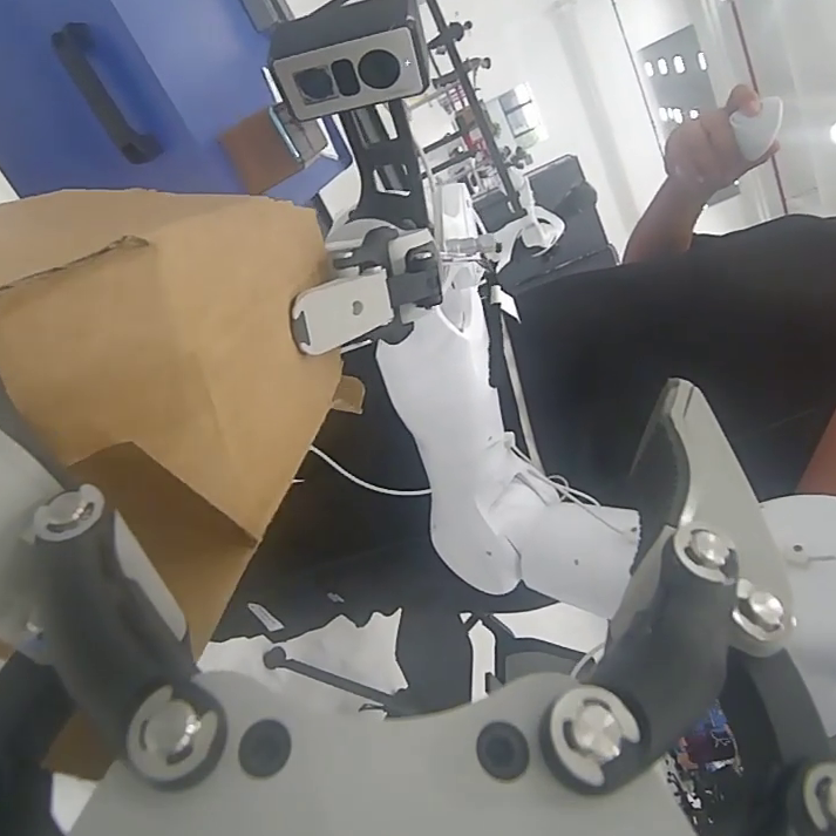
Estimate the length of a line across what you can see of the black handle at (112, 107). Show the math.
Physical size ≈ 14.5 cm
Opposite edges: (64, 27), (145, 162)
Size in pixels = √((145 - 64)² + (162 - 27)²) = 157 px
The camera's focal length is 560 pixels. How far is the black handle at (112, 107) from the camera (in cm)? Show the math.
Depth = focal length · physical size / size in pixels = 560 · 14.5 / 157 = 51.7 cm
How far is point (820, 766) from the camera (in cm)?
6.4
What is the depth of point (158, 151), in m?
0.579
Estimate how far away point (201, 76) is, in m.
0.674
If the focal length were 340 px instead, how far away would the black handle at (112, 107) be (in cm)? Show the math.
Depth = focal length · physical size / size in pixels = 340 · 14.5 / 157 = 31.4 cm
